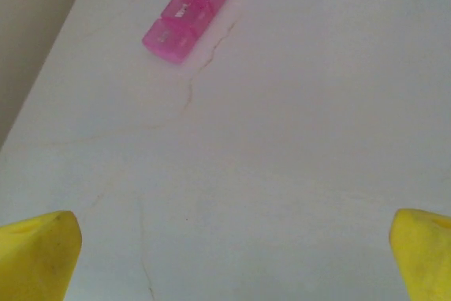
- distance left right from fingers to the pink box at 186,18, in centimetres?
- 4.1 centimetres to the left
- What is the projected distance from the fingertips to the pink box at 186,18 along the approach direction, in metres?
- 0.214 metres
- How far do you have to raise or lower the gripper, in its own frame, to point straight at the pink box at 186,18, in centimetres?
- 2.7 centimetres up
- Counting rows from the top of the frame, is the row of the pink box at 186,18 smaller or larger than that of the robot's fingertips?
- smaller
